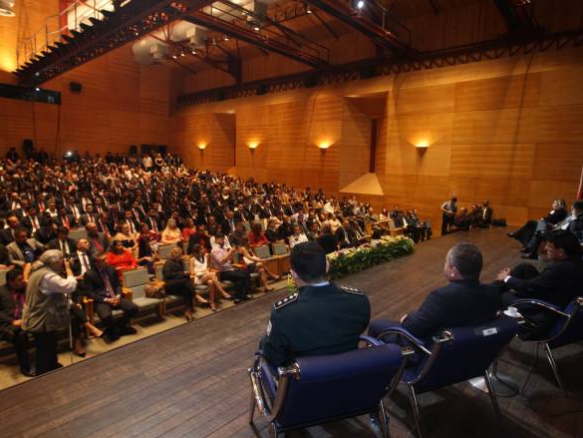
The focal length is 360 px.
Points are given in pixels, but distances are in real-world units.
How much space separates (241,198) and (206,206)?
2.01 meters

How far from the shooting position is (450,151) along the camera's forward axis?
11.6 m

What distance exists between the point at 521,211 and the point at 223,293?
9.24m

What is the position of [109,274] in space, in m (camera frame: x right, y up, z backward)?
(-2.13, -0.66, -4.33)

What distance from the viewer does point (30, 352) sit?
370 centimetres

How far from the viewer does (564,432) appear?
6.95 feet

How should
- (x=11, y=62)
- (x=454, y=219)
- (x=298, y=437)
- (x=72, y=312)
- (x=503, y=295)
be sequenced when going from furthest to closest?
(x=11, y=62), (x=454, y=219), (x=72, y=312), (x=503, y=295), (x=298, y=437)

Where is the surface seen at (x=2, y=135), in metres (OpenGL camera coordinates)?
(-12.97, 3.76, -16.71)

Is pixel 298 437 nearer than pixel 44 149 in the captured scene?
Yes

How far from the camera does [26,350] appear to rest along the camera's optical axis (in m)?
3.38

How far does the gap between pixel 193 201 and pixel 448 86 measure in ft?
28.7

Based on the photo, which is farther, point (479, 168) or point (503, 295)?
point (479, 168)

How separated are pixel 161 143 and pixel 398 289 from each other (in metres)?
20.1

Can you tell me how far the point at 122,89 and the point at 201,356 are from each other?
2062cm

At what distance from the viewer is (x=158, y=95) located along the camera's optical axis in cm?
2152

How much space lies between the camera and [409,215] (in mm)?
10766

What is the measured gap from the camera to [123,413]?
2477 millimetres

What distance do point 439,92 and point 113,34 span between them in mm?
10144

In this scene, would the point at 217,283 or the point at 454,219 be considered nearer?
the point at 217,283

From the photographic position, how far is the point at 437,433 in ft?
6.98

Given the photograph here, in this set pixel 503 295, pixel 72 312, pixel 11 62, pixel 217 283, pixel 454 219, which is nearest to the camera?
pixel 503 295

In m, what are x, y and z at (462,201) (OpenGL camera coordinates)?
(5.41, 0.56, -11.31)

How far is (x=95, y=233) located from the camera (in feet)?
19.2
